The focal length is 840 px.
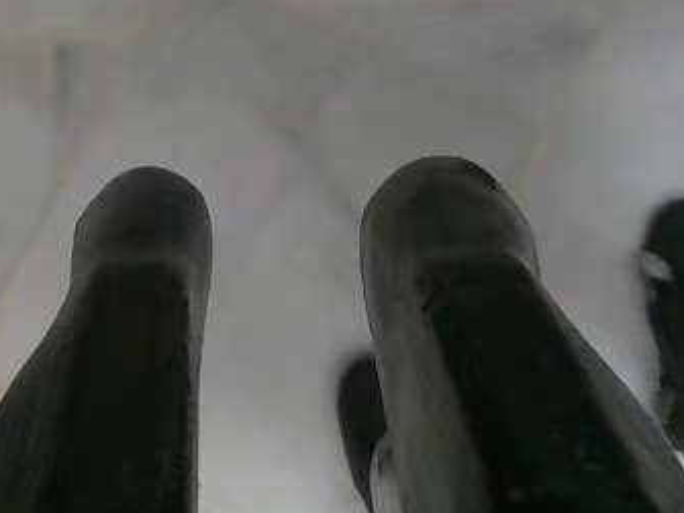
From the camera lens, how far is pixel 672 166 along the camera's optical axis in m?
0.637

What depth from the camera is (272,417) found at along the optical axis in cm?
63.7

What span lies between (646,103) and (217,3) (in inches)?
12.74

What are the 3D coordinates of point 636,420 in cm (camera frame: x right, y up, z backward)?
(2.7, -1.5, -8.3)

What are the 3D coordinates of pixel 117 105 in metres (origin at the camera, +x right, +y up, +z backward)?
(-0.170, 0.114, -0.607)

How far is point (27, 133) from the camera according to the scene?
606 millimetres

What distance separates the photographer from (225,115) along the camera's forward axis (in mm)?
613

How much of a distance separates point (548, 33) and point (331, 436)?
1.111ft

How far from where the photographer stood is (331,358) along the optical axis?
0.635 meters

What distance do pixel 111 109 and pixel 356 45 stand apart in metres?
0.191

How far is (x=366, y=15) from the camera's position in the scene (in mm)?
612

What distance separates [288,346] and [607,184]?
262mm

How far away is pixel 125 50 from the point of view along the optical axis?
0.603m

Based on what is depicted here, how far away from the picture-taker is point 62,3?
59.7 centimetres

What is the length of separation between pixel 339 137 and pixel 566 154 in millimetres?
166

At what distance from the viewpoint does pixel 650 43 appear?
0.627m

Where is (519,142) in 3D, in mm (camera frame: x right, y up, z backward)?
(129, 85, -628)

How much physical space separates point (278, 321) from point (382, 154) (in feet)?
0.484
